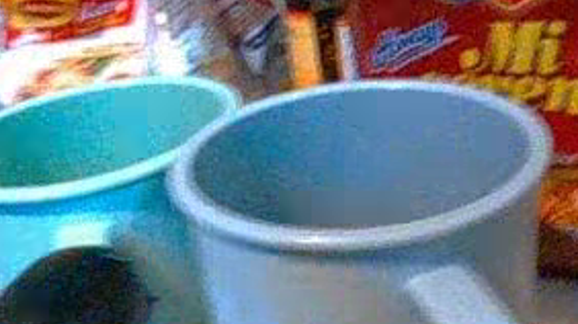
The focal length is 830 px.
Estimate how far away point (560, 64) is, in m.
0.23
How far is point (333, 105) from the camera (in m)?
0.22
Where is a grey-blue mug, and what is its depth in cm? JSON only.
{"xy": [374, 292], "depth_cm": 15.2}
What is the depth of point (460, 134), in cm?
20.2
